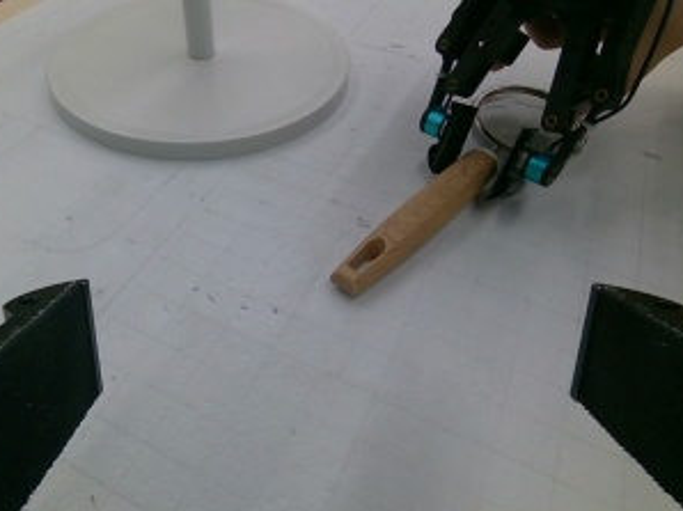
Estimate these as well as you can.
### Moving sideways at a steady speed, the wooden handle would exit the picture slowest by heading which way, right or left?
left

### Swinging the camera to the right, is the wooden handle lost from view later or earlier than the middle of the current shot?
later

